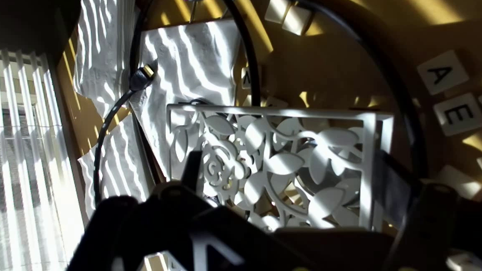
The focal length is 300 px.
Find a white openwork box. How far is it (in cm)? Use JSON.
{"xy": [285, 164], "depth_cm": 17.8}
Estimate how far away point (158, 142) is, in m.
0.342
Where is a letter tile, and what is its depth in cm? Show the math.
Pixel: (460, 114)
Opposite edges: (453, 98), (465, 131)
Size in the image = sqrt((465 - 453)**2 + (131 - 98)**2) = 35 px
Real size ~ 1.9 cm
Distance from the camera = focal length * real size / size in the image = 300 * 1.9 / 35 = 16.3 cm
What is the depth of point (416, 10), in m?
0.185
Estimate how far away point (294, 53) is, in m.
0.240
